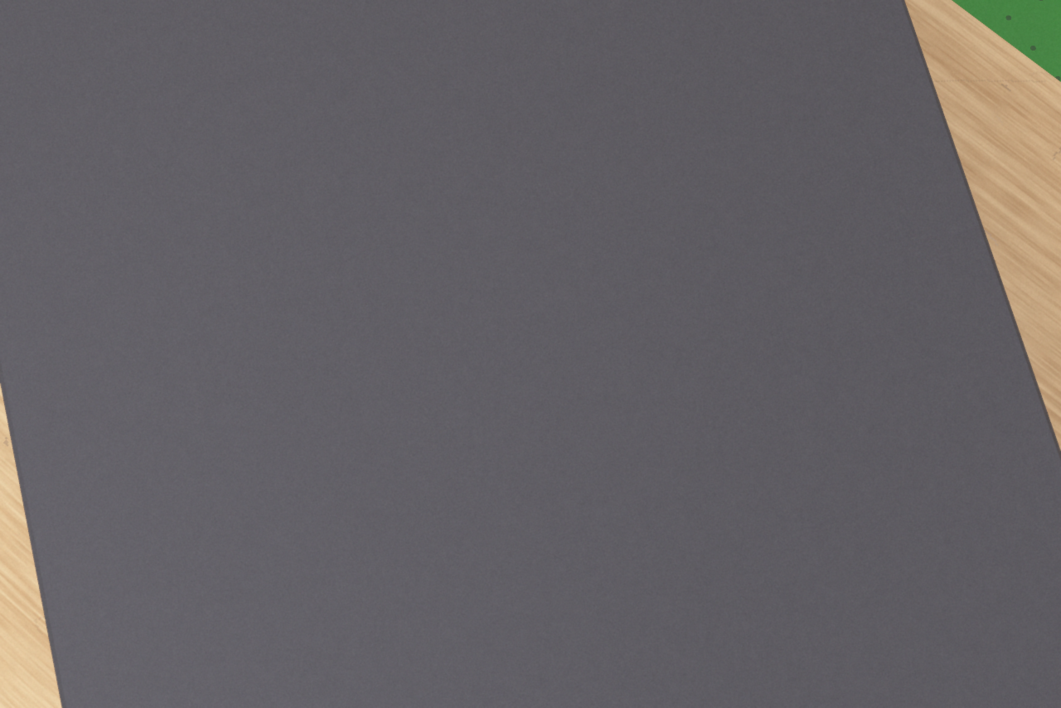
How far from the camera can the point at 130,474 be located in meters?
0.399

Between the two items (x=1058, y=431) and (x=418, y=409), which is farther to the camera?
(x=1058, y=431)

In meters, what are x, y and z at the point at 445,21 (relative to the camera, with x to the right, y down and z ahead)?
(-0.014, -0.056, 0.429)

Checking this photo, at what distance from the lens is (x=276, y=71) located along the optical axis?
1.395 ft

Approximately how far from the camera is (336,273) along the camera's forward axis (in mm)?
412

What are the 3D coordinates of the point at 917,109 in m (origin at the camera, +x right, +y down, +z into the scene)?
(0.064, -0.041, 0.424)

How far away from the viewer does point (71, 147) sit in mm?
420

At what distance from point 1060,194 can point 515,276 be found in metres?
0.132

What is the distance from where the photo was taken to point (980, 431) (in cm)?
40.3

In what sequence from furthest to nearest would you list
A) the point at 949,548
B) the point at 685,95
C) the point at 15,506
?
1. the point at 15,506
2. the point at 685,95
3. the point at 949,548

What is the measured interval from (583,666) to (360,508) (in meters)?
0.043

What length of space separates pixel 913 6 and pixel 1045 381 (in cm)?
8.2

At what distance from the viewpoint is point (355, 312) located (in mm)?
409

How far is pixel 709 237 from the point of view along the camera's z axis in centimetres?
41.5

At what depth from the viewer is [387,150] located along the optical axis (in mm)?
420

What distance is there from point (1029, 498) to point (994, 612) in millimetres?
20

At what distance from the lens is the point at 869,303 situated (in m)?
0.411

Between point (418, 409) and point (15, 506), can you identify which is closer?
point (418, 409)

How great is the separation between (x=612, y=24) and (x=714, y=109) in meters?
0.023

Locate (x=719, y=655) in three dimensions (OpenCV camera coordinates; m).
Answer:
(0.029, 0.046, 0.389)

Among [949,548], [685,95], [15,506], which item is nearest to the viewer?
[949,548]

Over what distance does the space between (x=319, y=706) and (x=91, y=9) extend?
12.7 cm
